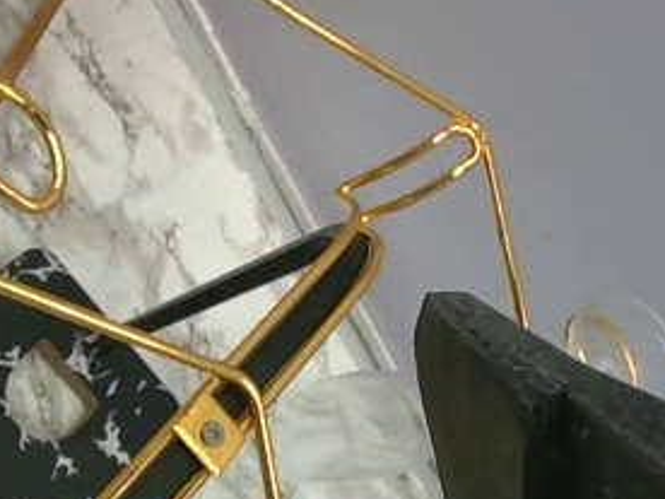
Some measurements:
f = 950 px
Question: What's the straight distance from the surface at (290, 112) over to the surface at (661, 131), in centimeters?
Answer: 26.6 centimeters

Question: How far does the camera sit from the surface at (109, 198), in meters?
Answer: 0.602 meters

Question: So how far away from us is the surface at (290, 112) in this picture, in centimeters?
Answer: 69.3 centimeters

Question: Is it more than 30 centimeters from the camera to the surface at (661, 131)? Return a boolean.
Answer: True

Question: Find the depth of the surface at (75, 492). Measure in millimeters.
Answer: 514 millimeters

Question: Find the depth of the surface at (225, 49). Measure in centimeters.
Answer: 70.3 centimeters

